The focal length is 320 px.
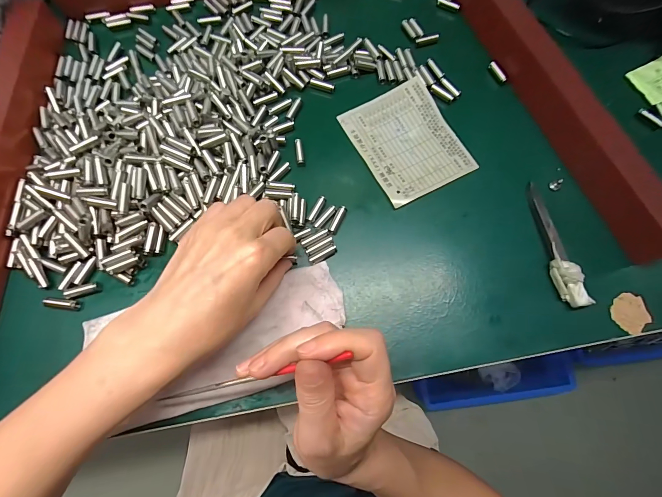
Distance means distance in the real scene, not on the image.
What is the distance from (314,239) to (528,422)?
2.415 feet

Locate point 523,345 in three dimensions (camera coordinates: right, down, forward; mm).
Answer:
(151, 76, 253)

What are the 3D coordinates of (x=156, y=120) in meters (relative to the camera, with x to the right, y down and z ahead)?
(-0.151, -0.111, 0.281)

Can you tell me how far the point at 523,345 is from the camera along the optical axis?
0.831ft

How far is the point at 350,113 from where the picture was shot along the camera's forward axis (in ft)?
1.01

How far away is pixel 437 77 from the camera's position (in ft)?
1.04

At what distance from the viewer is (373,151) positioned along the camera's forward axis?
0.978 feet

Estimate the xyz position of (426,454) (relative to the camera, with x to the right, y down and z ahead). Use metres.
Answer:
(0.078, 0.167, 0.262)

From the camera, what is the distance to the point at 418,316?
0.26m

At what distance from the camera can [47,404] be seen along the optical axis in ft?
0.55

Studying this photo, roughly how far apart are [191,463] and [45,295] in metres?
0.27

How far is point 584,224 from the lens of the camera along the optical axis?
0.29 metres

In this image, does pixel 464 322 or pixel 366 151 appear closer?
pixel 464 322

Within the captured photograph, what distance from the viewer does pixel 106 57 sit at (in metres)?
0.33

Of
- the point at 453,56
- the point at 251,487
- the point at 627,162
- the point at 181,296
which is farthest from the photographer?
the point at 251,487

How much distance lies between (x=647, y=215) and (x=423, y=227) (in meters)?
0.16

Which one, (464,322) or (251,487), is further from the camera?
(251,487)

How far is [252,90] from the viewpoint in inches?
12.04

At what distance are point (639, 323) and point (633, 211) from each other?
0.284 ft

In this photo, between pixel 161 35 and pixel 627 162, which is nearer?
pixel 627 162

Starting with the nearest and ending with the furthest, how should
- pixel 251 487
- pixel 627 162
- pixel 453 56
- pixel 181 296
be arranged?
pixel 181 296, pixel 627 162, pixel 453 56, pixel 251 487

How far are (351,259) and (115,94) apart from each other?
0.28 m

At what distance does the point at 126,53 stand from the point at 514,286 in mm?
431
